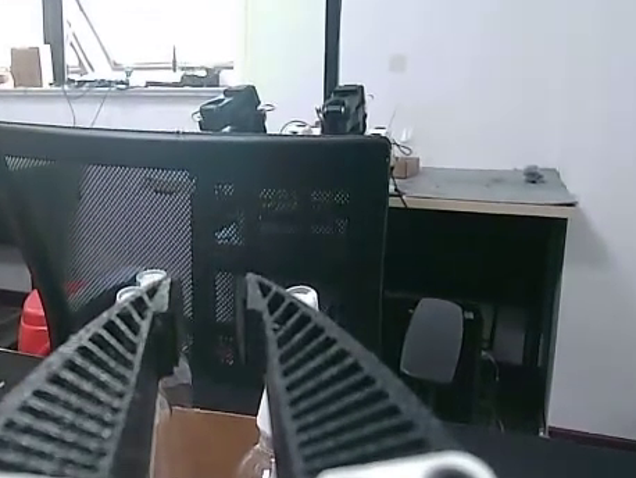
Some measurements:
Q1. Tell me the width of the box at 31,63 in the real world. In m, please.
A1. Probably around 0.158 meters.

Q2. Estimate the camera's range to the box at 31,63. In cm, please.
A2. Estimated at 240.1 centimeters.

